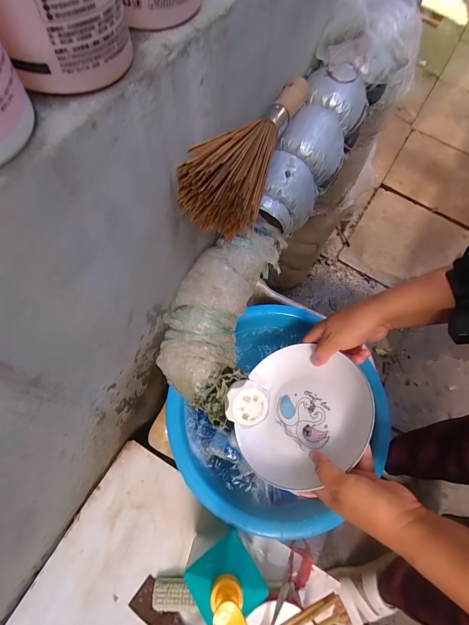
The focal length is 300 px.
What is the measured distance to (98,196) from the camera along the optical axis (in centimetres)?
19.2

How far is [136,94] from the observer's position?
0.587 ft

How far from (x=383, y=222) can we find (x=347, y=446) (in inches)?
51.80

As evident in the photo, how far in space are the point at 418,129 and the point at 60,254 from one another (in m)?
2.218

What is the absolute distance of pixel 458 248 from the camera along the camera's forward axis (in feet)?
4.626

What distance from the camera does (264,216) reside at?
0.338m

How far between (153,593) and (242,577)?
0.755ft

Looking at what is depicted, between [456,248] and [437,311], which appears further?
[456,248]

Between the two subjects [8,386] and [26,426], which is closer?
[8,386]

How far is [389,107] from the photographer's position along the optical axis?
0.575m

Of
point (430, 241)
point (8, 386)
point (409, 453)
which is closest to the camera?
point (8, 386)

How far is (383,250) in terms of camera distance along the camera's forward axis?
1.342 metres

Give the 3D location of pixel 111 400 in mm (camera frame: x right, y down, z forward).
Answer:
(-164, 117, 400)

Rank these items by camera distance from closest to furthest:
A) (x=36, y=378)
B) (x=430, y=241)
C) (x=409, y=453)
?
(x=36, y=378)
(x=409, y=453)
(x=430, y=241)

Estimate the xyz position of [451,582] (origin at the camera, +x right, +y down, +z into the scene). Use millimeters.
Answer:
(183, 228, 253)

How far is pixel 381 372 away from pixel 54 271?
1.141m

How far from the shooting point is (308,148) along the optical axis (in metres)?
0.362

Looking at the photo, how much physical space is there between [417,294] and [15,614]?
76.9cm

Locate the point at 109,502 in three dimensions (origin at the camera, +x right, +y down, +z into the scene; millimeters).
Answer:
(-225, 342, 542)

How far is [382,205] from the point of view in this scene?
145.1cm

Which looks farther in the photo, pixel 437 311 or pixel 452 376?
pixel 452 376

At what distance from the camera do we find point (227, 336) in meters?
0.323

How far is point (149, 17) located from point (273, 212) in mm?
189
